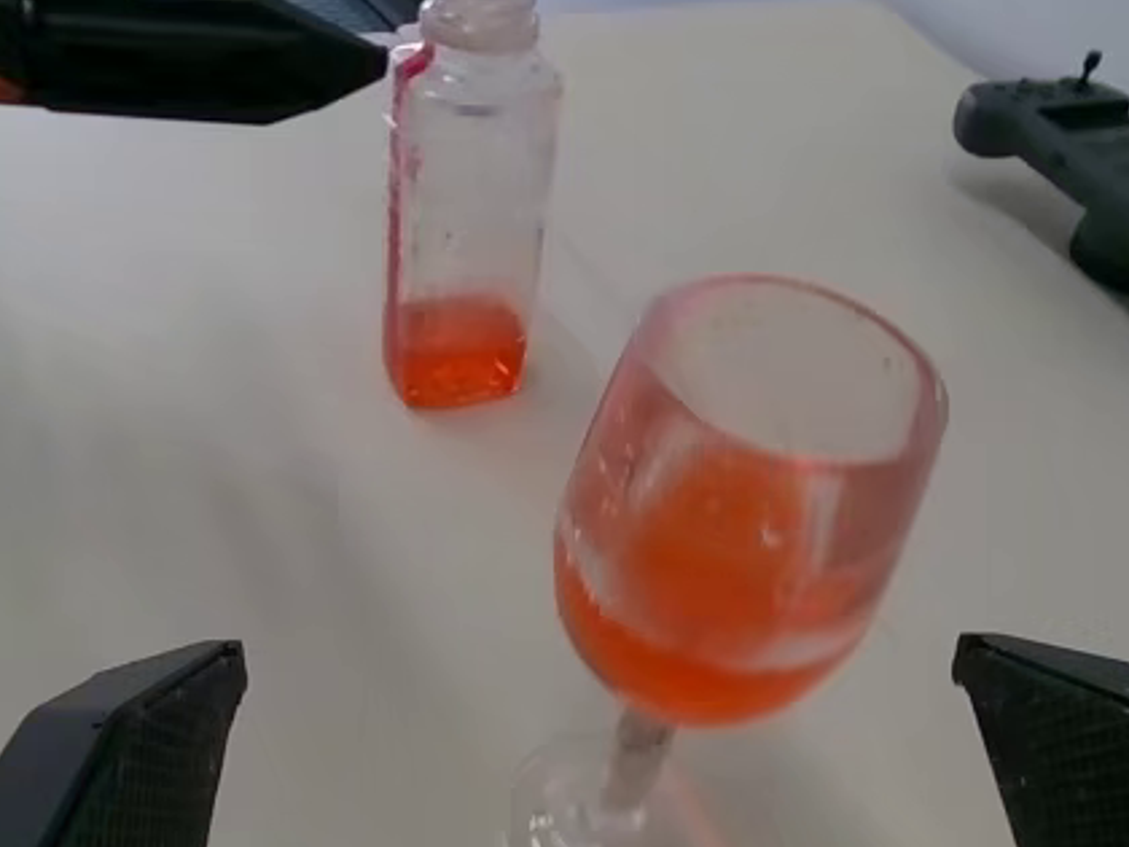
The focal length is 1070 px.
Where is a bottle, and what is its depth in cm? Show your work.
Pixel: (466, 200)
Edge pixels: (388, 182), (549, 187)
Span in pixels = sqrt((549 - 388)^2 + (187 - 182)^2) = 161 px
Actual span: about 5.7 cm
Depth = focal length * actual span / span in pixels = 1070 * 5.7 / 161 = 37.9 cm
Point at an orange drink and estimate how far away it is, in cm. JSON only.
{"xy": [705, 633], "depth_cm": 21.0}
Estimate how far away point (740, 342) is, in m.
0.220
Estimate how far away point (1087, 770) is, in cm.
8.3
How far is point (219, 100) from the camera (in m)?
0.275
